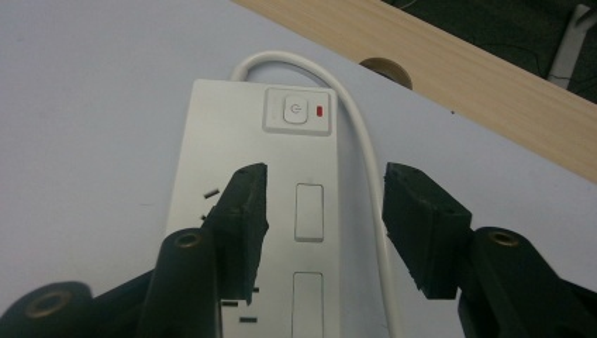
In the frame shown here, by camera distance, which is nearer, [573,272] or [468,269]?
[468,269]

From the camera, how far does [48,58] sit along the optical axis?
0.655ft

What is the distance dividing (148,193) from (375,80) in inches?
6.40

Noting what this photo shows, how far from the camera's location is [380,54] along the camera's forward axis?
0.823 feet

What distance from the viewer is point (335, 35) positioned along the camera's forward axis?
254mm

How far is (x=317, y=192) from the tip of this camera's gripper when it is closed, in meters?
0.04

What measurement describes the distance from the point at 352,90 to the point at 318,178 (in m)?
0.08

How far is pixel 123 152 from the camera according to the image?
18.1 cm

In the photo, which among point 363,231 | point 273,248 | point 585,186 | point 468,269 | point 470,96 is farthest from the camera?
point 470,96

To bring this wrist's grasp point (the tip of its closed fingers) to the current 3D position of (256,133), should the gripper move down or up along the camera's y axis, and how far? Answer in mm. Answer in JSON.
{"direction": "up", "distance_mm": 26}

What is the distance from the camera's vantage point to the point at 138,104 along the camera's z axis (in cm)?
19.3

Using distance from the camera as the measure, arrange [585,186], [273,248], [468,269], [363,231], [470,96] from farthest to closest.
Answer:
[470,96], [585,186], [363,231], [273,248], [468,269]

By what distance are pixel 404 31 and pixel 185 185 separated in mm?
222

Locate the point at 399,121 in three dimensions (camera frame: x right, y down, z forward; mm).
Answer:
(67, -31, 203)

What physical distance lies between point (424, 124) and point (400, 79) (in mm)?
64

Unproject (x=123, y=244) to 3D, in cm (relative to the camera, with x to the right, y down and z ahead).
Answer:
(-9.4, 4.1, 16.3)

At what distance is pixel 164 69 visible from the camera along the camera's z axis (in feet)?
0.67

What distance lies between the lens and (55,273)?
155 mm

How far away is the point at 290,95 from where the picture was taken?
17.4 cm

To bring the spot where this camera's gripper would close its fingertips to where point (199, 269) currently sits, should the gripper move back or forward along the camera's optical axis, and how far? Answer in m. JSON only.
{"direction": "back", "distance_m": 0.053}

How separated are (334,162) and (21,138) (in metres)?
0.18

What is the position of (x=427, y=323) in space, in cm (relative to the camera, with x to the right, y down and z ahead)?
(6.9, 8.3, 16.2)

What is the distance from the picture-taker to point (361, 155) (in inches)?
7.58

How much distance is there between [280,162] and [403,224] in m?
0.09

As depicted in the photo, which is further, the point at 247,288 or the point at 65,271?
the point at 65,271

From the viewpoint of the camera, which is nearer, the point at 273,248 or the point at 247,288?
the point at 247,288

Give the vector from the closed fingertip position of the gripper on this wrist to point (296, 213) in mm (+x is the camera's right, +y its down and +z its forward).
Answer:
(-10, 16, 39)
